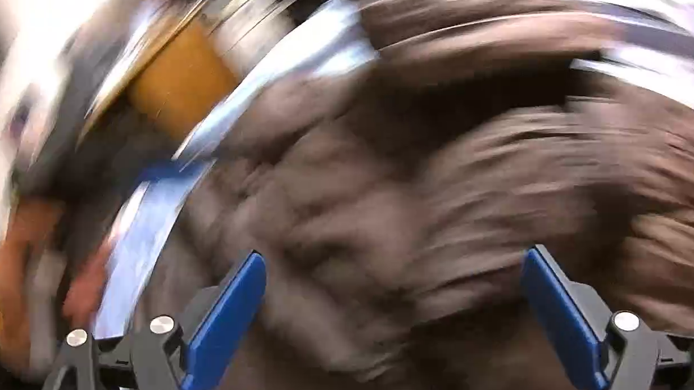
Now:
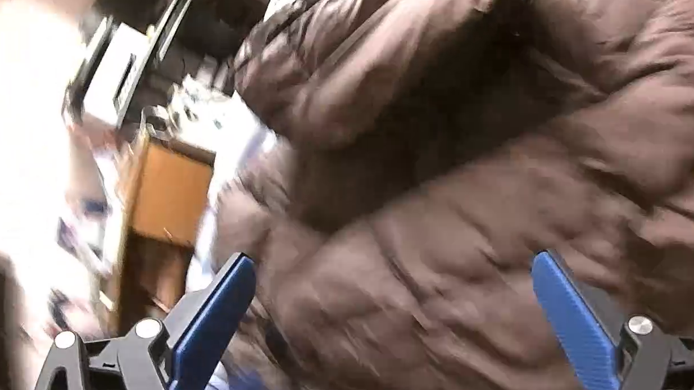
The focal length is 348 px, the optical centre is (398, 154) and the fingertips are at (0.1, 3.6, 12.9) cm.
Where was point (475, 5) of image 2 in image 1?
[547, 50]
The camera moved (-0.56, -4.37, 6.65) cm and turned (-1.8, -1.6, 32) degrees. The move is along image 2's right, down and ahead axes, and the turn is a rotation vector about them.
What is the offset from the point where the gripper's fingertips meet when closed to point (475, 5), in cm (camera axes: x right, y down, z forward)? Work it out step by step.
Match in image 1: (547, 50)
Lens distortion: too large to triangulate
Depth by eye ≈ 18.7 cm
Right of the camera ≈ 4.5 cm
Down from the camera ≈ -8.7 cm
From the fingertips = (right, down, depth) − fingertips = (4.5, -8.7, 18.7) − (0.1, 3.6, 12.9) = (4.4, -12.3, 5.8) cm
Is that point where the fingertips would close? no
